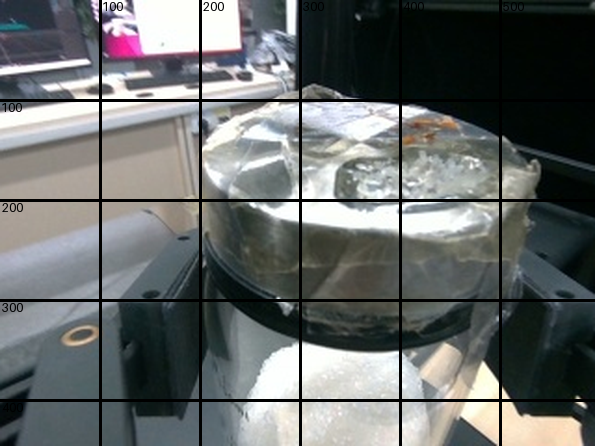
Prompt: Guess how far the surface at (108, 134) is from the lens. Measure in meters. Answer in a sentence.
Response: The distance between the lens and the surface at (108, 134) is 1.4 meters.

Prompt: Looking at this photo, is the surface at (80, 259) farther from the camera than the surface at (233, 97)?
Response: Yes

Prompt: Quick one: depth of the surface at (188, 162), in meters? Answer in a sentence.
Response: The camera sees the surface at (188, 162) at a depth of 1.7 meters.

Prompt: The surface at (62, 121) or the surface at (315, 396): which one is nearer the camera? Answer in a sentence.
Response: Out of the surface at (62, 121) and the surface at (315, 396), closest to the camera is the surface at (315, 396).

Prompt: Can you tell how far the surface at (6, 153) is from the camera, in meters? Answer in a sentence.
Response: Judging by eye, the surface at (6, 153) is 1.2 meters from the camera.

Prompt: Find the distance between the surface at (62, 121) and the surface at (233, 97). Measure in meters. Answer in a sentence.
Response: The segment joining the surface at (62, 121) and the surface at (233, 97) has a length of 0.6 meters.

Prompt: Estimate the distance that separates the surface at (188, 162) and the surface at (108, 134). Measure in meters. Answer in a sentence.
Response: The Euclidean distance from the surface at (188, 162) to the surface at (108, 134) measures 0.3 meters.

